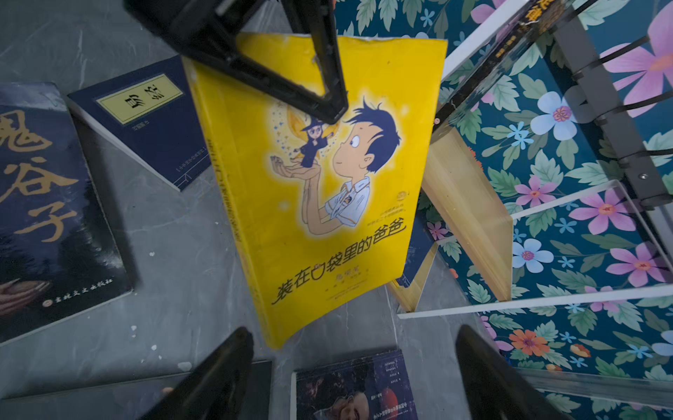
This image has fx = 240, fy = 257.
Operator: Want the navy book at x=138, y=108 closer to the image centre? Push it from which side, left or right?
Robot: Left.
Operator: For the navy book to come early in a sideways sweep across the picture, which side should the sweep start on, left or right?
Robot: Left.
